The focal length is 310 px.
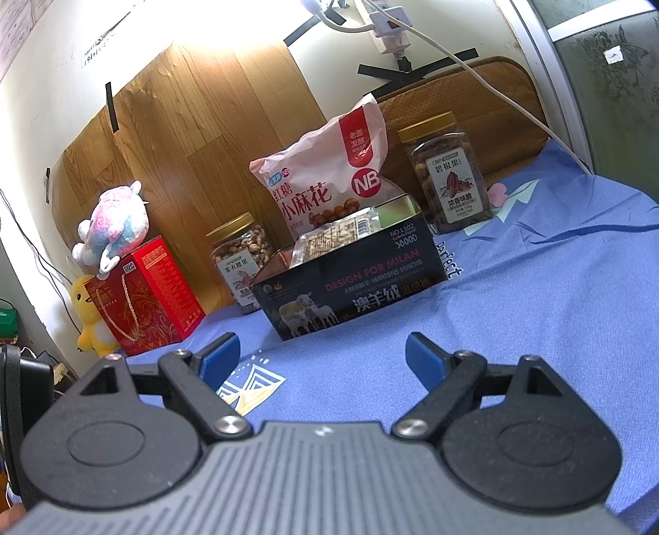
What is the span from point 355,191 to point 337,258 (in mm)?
165

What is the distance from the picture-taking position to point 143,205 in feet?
1.75

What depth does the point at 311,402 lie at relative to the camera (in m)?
0.24

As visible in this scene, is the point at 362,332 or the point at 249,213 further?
the point at 249,213

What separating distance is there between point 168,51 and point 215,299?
535 mm

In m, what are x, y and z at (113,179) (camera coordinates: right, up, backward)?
(-0.474, 0.189, -0.556)

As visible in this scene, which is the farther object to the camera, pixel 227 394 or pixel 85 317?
pixel 85 317

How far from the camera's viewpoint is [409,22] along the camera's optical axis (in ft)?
1.16

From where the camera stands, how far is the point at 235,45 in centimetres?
43.4

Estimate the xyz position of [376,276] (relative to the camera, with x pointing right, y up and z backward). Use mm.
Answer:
(53, -14, -303)

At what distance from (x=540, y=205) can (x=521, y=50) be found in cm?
34.9

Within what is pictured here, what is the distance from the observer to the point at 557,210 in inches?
11.41

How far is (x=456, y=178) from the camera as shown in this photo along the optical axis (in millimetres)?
385

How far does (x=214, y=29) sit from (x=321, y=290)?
20.29 inches

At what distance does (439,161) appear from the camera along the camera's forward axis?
381mm

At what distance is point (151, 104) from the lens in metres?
0.48

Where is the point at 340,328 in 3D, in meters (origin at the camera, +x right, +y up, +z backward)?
(0.018, -0.068, -0.312)

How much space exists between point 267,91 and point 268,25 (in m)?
0.14

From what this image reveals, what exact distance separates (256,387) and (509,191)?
17.47 inches

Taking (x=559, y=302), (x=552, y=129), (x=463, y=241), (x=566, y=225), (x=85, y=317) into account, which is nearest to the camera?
(x=559, y=302)

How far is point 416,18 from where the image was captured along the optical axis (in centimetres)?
39.2

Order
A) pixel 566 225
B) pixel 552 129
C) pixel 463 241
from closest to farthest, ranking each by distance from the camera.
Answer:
1. pixel 566 225
2. pixel 463 241
3. pixel 552 129

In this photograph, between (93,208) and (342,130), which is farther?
(93,208)
